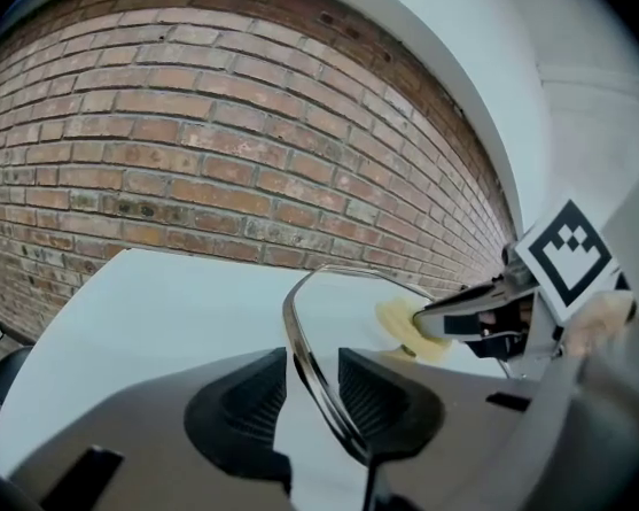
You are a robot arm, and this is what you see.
<question>How far off is the brick wall located at (178, 167) from point (340, 173)?
[A] 0.795 meters
[B] 0.183 meters
[C] 0.381 meters</question>
<answer>C</answer>
<question>Estimate, in the real 3D scene, the distance from point (458, 207) to point (176, 198).
[A] 3.424 meters
[B] 2.301 meters
[C] 1.040 meters
[D] 1.547 meters</question>
<answer>C</answer>
<question>How far does the brick wall located at (178, 167) lie from the point of view of this shot?
[A] 0.133 meters
[B] 0.287 meters</question>
<answer>B</answer>
<question>Would you say point (176, 198) or point (433, 266) is farther from the camera?
[A] point (433, 266)
[B] point (176, 198)</question>
<answer>A</answer>
